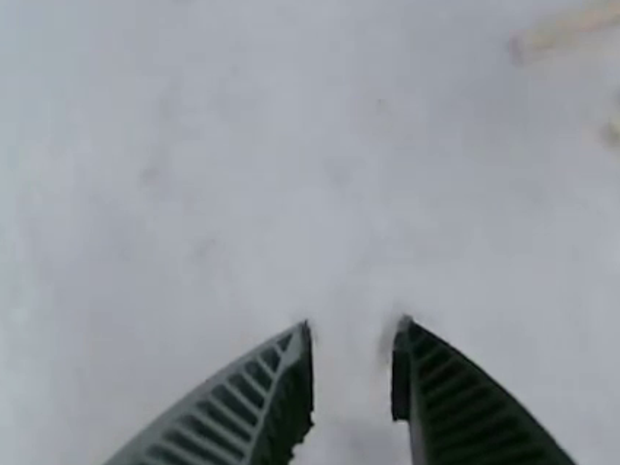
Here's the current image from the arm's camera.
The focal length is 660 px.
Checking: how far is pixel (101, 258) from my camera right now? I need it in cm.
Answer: 20.6 cm.
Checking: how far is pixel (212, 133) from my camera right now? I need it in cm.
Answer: 20.0 cm.
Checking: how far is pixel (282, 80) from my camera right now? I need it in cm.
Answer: 19.5 cm.
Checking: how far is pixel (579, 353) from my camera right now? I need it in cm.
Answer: 15.1 cm.
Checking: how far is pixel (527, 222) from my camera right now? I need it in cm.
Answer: 16.1 cm.
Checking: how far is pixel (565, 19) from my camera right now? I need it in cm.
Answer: 16.7 cm.
